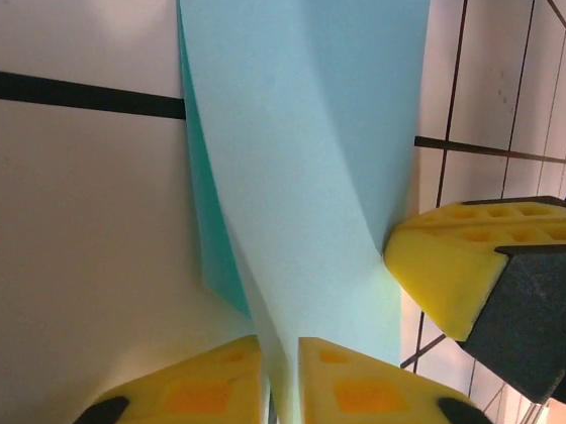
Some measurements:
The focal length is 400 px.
<question>Check: the surface at (202, 101) nearer than 4.9 centimetres to camera? True or false?</question>
<answer>false</answer>
<question>the surface at (240, 76) further from lens than the surface at (326, 111)
True or false?</question>
<answer>false</answer>
<question>From where this photo was taken, how far away is the surface at (148, 274)? (in cm)</question>
<answer>8.0</answer>
